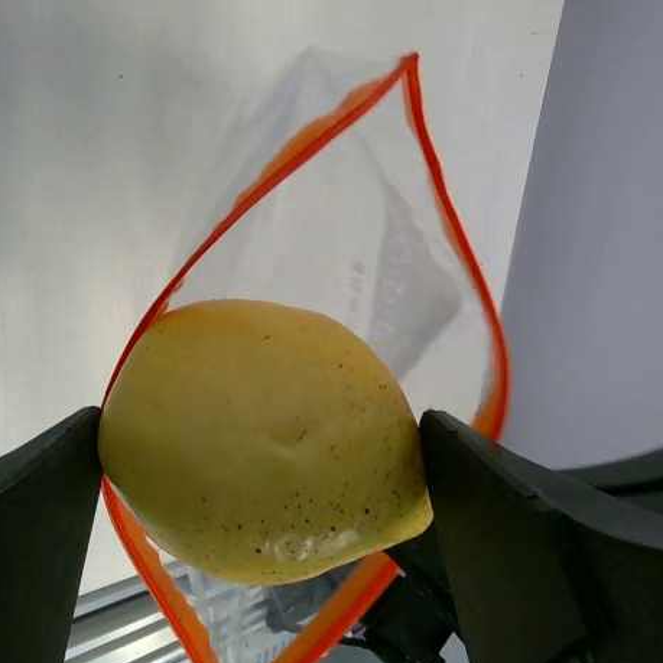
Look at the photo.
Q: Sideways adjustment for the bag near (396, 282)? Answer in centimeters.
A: It's 11.6 centimeters right.
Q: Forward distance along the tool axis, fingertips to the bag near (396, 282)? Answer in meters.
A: 0.318 meters from the fingertips.
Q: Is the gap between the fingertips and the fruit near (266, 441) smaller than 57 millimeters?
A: yes
